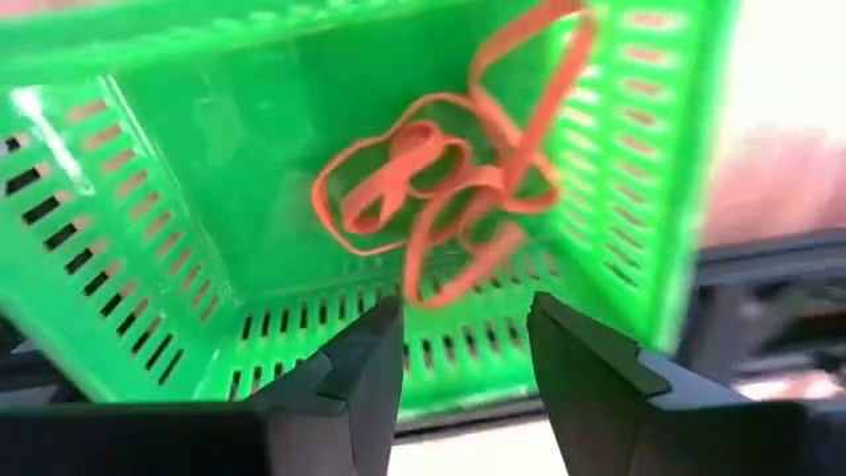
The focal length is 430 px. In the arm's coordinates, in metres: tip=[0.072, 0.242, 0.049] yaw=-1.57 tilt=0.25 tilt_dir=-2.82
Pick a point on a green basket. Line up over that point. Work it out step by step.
Green basket: pixel (198, 238)
Going straight down, the gripper lands at: (451, 216)
Gap right in the picture ≈ -0.085 m
Gap up in the picture ≈ -0.004 m
Picture right, in the arm's axes = (cos(yaw), sin(yaw)) = (cos(-1.57), sin(-1.57)) = (0.001, -1.000)
Picture up, in the arm's axes = (-sin(yaw), cos(yaw)) = (1.000, 0.001)
Move = gap right × picture right + gap up × picture up = -0.085 × (0.001, -1.000) + (-0.004) × (1.000, 0.001) = (-0.004, 0.085) m
New position = tip + move = (0.072, 0.242) + (-0.004, 0.085) = (0.068, 0.327) m
Length of the move = √((-0.004)² + 0.085²) = 0.085 m
Lined up already (within 0.02 m)? 0.085 ≥ 0.02, so no
